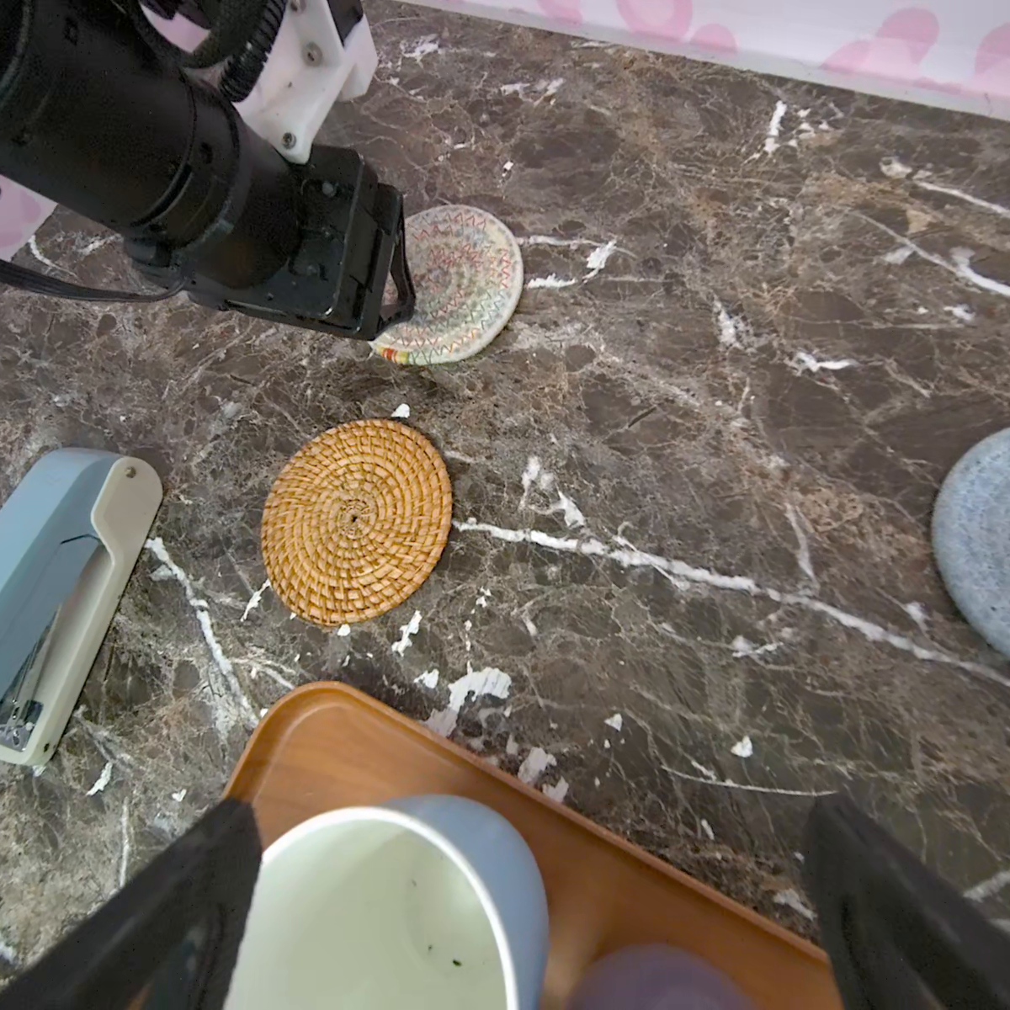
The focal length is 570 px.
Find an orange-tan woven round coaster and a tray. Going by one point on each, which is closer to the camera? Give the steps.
Orange-tan woven round coaster: at (360, 499), depth ≈ 30.0 cm
Tray: at (332, 752), depth ≈ 25.9 cm
Comparison: 25.9 < 30.0
Closer to the camera: tray
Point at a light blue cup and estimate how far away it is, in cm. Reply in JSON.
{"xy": [400, 906], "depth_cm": 22.5}
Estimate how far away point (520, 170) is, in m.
0.365
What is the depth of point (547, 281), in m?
0.331
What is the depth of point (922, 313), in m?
0.281
